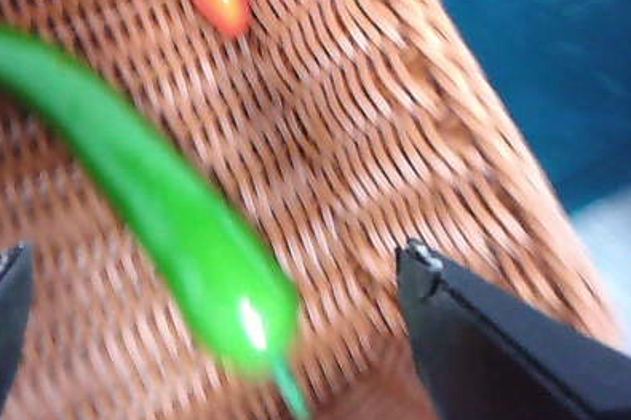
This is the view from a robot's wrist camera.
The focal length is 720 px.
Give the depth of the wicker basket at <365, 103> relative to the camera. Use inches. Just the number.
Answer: 8.7
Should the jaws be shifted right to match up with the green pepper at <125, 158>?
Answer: no
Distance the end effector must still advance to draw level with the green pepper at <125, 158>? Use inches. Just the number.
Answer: 2.9
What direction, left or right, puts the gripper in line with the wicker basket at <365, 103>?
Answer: right
